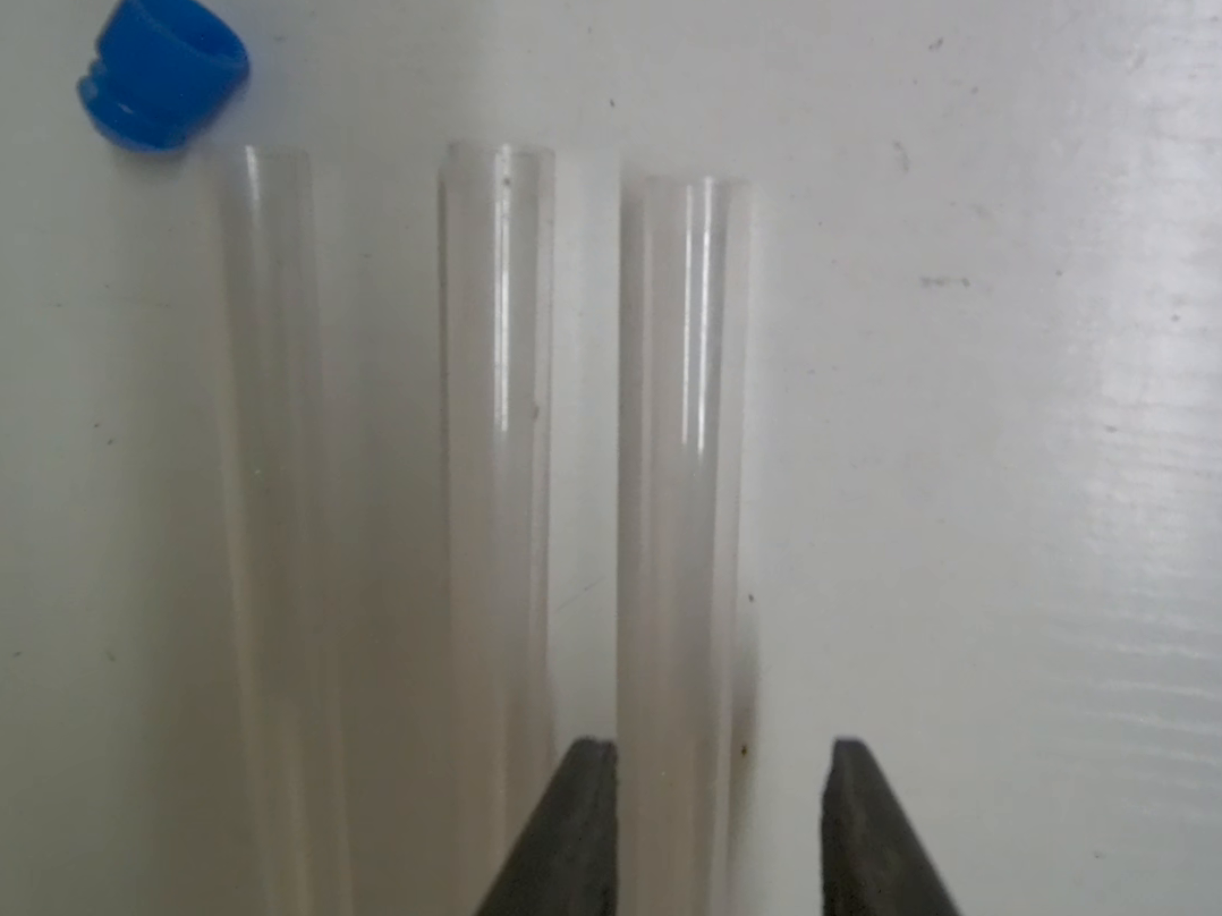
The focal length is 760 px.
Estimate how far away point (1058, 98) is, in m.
0.107
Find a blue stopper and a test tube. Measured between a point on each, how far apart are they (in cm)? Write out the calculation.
Blue stopper: pixel (167, 71), depth ≈ 10.9 cm
Test tube: pixel (499, 179), depth ≈ 11.6 cm
Gap in the image plane ≈ 4.7 cm
Depth gap = 11.6 - 10.9 = 0.7 cm
Straight-line distance = √(gap in the image plane² + depth gap²) = √(4.7² + 0.7²) = 4.8 cm
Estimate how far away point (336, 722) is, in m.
0.130
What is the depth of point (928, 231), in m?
0.111
